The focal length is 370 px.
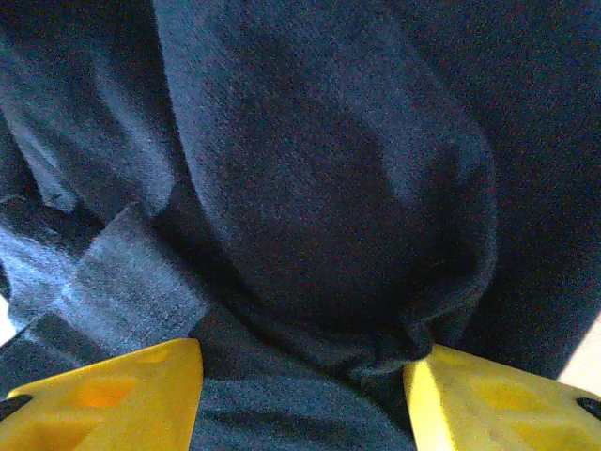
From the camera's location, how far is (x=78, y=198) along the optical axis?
9.3 centimetres

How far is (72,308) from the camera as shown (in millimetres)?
96

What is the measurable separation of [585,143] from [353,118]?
0.05 m

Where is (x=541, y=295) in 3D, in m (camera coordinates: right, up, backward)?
(0.057, -0.016, -0.086)

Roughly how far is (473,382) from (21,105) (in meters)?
0.11

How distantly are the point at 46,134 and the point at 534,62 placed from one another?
104 millimetres

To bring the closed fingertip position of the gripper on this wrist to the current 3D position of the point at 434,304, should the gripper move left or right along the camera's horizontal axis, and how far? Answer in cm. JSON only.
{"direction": "right", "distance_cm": 2.7}

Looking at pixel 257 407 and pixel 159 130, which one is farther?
pixel 257 407

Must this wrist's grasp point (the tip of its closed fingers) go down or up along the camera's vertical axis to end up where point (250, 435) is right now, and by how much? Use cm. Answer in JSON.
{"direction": "down", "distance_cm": 2.6}

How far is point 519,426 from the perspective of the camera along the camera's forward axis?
5.8 cm

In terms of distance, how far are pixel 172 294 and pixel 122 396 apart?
0.02 m

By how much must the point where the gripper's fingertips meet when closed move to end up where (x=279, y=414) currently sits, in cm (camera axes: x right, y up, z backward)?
(-0.7, -1.7, -0.4)

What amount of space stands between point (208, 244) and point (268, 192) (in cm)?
2.1

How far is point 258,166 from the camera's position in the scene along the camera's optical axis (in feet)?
0.23

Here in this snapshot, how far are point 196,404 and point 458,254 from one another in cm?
7.1

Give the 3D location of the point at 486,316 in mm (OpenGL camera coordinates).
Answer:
(48, -23, -94)

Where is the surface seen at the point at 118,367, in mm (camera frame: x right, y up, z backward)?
(-37, -29, -74)

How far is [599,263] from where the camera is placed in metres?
0.08

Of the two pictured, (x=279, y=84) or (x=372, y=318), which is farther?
(x=372, y=318)

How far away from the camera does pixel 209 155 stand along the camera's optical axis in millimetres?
69

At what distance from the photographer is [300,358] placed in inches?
3.31

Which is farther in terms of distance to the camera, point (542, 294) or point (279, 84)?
point (542, 294)

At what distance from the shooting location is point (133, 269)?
0.09m

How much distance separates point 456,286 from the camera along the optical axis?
75 millimetres

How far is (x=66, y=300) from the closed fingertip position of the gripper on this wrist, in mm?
64
